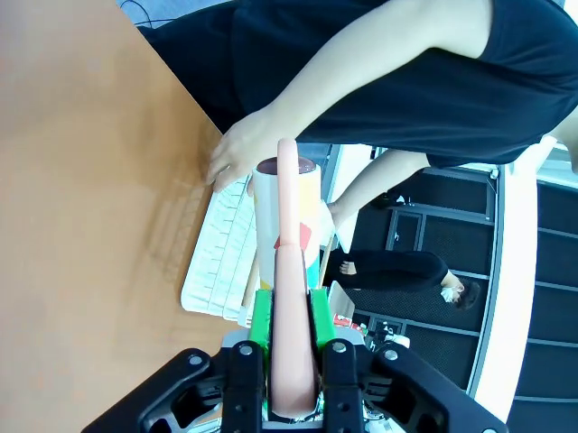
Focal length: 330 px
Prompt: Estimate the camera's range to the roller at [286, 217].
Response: 7 in

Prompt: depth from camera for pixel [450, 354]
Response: 161 in

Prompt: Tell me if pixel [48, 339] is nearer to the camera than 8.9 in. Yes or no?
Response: no

